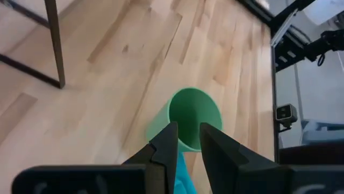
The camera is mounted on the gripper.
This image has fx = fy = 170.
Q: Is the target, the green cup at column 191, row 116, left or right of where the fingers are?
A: Right
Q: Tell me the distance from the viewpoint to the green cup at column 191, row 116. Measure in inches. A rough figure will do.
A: 11 inches
